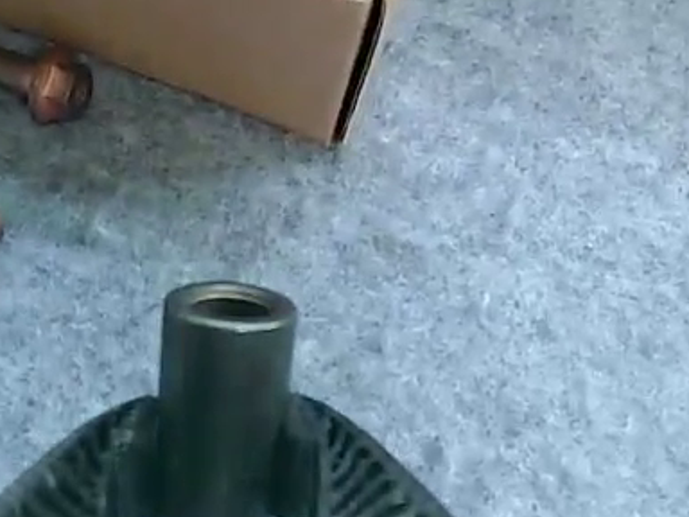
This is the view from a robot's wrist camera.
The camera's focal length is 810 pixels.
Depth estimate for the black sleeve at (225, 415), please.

111 mm

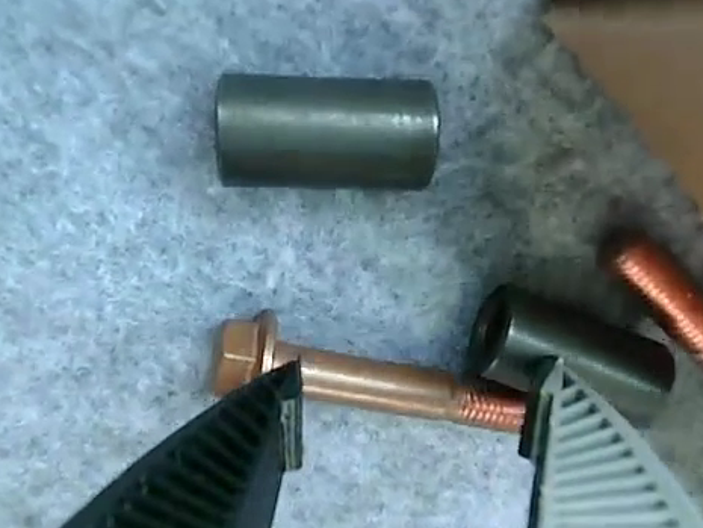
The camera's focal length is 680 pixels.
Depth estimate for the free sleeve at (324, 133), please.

102 mm

